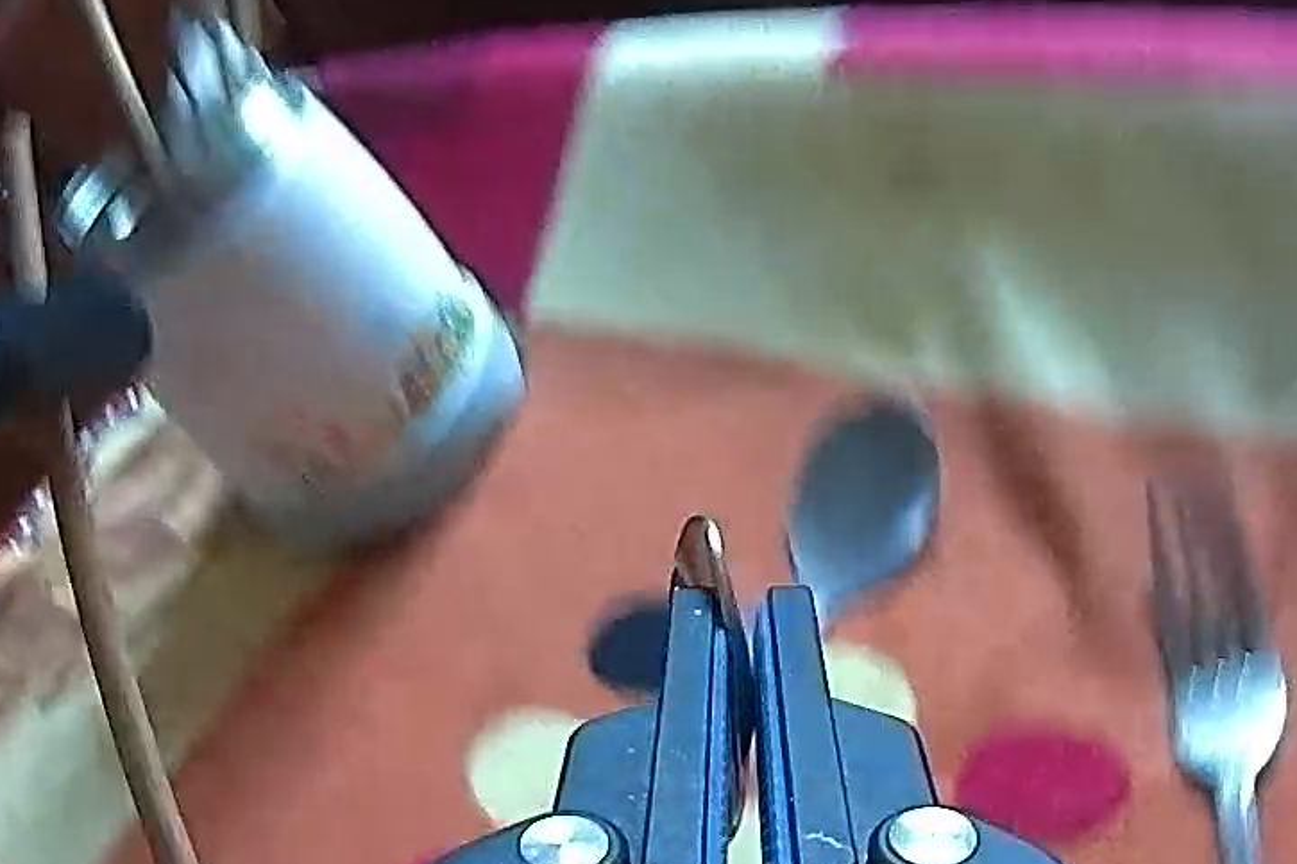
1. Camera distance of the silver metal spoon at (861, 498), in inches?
~10.5 in.
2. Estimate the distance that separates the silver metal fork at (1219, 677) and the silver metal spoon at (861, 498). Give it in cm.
~9.9 cm.
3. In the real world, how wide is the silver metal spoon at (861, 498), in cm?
~4.3 cm.
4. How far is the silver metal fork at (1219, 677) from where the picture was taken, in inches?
~7.8 in.
